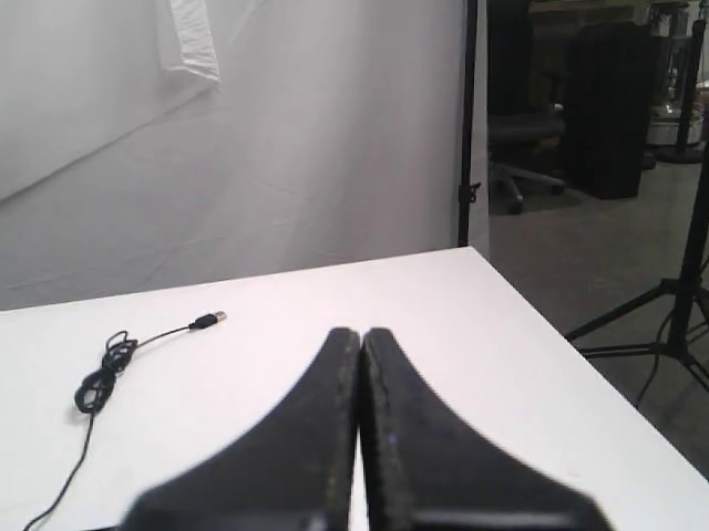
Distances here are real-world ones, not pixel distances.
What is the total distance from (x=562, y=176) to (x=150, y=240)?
8.171ft

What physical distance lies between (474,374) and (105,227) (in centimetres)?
70.1

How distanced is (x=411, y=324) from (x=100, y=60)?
0.628m

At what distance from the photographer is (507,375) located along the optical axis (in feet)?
1.501

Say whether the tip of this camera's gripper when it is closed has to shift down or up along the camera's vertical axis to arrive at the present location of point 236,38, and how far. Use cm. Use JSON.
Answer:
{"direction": "up", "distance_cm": 35.5}

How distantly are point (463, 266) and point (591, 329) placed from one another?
0.835m

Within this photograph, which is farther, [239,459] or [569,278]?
[569,278]

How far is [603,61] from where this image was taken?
2.520m

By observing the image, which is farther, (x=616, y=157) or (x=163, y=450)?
(x=616, y=157)

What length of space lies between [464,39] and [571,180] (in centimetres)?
215.6

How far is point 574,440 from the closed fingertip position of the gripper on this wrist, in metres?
0.324

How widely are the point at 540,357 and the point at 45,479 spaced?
0.394m

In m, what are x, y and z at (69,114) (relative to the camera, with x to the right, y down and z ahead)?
(-0.435, -0.198, 0.843)

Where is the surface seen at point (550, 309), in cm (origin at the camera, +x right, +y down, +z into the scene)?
(64.5, 21.7, 180.3)

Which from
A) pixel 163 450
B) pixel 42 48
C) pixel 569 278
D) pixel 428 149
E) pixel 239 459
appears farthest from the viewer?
pixel 569 278

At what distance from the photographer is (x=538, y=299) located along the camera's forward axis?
73.53 inches

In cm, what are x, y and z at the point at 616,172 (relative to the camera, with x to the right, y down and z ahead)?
(127.5, -34.7, 267.1)

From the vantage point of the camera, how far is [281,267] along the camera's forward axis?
3.341 ft

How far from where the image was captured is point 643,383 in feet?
4.576

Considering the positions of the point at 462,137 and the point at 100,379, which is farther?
the point at 462,137

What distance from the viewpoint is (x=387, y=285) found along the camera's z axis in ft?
2.042

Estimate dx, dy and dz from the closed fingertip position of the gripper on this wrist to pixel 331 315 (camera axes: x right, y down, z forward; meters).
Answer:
(-0.024, 0.042, 0.449)

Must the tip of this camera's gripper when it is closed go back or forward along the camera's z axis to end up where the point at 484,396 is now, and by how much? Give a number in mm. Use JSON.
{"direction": "forward", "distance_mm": 314}

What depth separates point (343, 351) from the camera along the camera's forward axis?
102mm

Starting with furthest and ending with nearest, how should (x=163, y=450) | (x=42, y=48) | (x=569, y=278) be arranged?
(x=569, y=278) → (x=42, y=48) → (x=163, y=450)

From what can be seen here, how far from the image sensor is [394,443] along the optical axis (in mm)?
70

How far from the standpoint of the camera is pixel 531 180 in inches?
116.54
